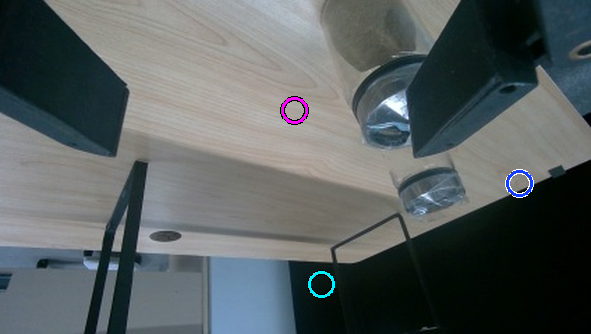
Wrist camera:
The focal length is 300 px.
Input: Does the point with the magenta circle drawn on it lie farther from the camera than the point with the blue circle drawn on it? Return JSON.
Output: {"answer": false}
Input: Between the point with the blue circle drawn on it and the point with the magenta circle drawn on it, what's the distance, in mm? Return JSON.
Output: {"answer_mm": 581}
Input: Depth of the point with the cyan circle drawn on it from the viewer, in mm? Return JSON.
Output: {"answer_mm": 1912}
